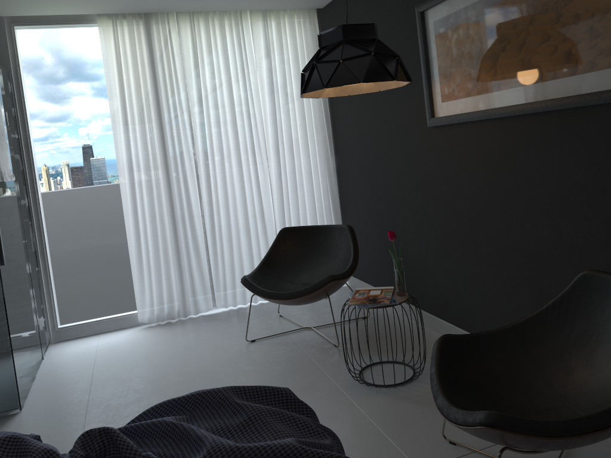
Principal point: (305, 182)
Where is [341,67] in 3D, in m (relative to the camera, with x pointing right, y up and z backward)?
(0.17, 0.55, -2.54)

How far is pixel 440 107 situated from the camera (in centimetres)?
309

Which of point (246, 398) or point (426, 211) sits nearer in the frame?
point (246, 398)

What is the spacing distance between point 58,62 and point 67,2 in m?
0.62

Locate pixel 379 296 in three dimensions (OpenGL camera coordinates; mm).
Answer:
(404, -620, -2863)

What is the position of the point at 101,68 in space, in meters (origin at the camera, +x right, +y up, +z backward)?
(-1.64, 0.91, -4.22)

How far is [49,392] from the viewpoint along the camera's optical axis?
318 centimetres

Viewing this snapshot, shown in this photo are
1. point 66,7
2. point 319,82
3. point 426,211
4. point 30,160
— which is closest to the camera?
point 319,82

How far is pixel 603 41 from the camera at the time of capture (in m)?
2.01

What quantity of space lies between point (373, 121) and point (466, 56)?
121 cm

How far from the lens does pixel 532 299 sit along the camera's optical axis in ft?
8.43

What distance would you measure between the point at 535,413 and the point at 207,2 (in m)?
3.46

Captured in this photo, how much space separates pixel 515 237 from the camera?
2.63 metres

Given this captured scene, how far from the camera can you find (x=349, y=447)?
7.40 feet

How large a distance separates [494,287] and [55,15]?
145 inches

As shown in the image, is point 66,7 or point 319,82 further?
point 66,7

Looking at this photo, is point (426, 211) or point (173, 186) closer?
point (426, 211)

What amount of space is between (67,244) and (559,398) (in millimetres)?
3620

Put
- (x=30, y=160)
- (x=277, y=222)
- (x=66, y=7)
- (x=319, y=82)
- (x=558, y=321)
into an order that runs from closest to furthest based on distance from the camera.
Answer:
(x=558, y=321) < (x=319, y=82) < (x=66, y=7) < (x=30, y=160) < (x=277, y=222)

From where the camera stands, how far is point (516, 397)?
196 centimetres

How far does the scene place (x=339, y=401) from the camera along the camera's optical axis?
267cm

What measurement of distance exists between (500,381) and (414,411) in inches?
23.6

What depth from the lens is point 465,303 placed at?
312cm
